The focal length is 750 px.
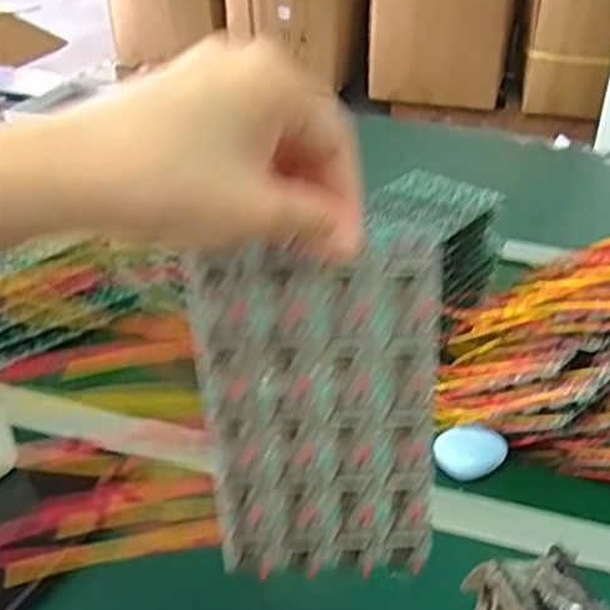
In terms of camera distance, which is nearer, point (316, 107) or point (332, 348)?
point (316, 107)

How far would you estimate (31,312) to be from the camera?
0.739m

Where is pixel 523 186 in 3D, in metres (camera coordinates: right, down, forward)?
(0.367, -0.196, 1.262)

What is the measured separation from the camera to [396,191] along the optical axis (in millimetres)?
720

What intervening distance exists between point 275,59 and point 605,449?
1.388 feet

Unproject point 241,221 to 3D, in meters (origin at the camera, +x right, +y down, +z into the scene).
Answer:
(-0.021, -0.028, 0.265)

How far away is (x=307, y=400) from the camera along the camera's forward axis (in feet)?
1.102

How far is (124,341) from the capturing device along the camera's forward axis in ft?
2.595

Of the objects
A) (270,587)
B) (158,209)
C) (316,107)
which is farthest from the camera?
(270,587)

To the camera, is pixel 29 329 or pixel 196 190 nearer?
pixel 196 190

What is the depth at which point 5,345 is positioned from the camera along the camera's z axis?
0.726 metres

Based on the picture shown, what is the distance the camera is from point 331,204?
0.294 m

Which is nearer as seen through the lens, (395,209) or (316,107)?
(316,107)

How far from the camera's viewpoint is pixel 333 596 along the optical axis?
0.473 m

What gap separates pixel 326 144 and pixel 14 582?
26.1 centimetres

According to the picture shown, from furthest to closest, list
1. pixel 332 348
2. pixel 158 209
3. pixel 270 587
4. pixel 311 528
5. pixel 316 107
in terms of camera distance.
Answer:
pixel 270 587
pixel 311 528
pixel 332 348
pixel 316 107
pixel 158 209

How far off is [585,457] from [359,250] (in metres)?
0.356

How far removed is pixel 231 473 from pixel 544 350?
1.243 feet

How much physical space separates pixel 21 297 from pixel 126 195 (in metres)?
0.530

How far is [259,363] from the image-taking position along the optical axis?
0.331 metres

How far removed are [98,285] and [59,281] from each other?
1.49 inches

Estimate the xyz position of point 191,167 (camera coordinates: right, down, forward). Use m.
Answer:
(-0.034, -0.042, 0.247)

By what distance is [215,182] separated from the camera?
0.829ft
